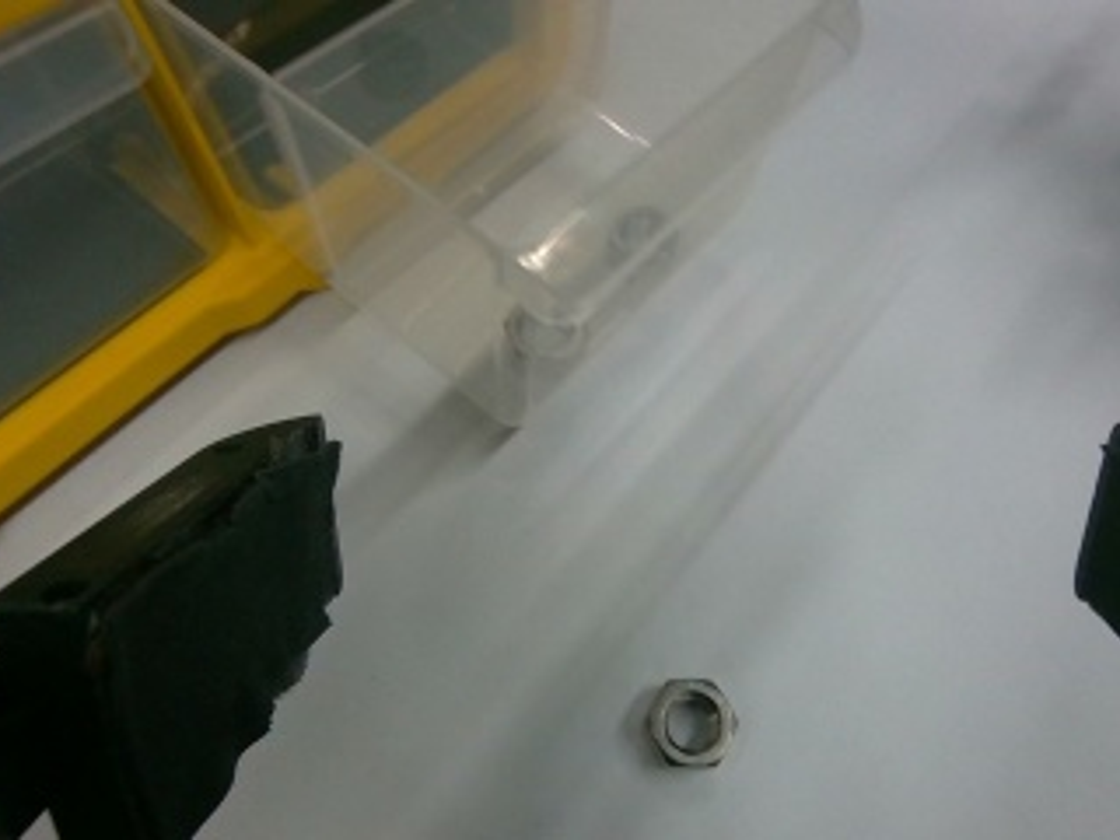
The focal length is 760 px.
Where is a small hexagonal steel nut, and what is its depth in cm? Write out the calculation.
Pixel: (694, 722)
Endpoints: (645, 722), (733, 722)
Size in the image = 733 - 645 = 88 px
Physical size: about 2.2 cm
Depth = focal length * physical size / size in the image = 760 * 2.2 / 88 = 19.0 cm
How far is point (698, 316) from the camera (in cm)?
25.7
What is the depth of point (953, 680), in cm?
21.1
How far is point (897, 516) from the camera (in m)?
0.23
